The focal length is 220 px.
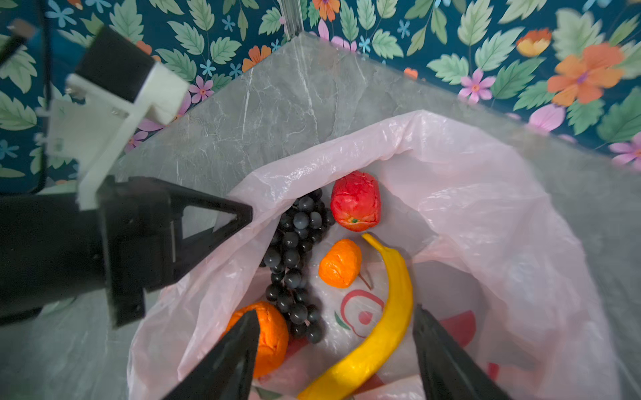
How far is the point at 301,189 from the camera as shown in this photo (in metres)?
0.21

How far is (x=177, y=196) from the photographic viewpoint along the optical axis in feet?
0.49

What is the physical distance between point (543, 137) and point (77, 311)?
0.70 meters

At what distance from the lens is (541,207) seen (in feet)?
0.52

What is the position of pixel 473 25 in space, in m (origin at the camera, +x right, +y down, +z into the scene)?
(0.221, -0.253, 0.359)

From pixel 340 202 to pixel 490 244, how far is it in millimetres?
147

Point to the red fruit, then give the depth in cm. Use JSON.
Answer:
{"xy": [356, 201], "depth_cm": 26.0}

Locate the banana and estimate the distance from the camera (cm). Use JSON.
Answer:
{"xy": [391, 312], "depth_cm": 23.5}

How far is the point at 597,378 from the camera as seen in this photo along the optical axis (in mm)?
133

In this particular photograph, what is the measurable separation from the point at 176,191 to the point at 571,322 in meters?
0.27

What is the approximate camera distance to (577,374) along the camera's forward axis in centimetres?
13.8

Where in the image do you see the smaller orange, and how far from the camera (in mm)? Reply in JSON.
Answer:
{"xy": [340, 263], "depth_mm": 241}

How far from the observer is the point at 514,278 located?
15.9 centimetres

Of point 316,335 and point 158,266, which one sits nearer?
point 158,266

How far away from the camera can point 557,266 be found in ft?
0.49

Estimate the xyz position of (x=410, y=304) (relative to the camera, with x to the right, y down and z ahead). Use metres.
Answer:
(0.081, 0.113, 0.243)

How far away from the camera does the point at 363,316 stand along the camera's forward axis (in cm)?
26.0

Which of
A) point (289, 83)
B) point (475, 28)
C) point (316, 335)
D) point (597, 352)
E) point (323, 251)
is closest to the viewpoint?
point (597, 352)

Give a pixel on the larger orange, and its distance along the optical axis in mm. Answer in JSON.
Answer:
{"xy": [267, 332], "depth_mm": 214}

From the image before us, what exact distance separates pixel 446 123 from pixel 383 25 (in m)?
0.36

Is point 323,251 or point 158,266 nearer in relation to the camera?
point 158,266
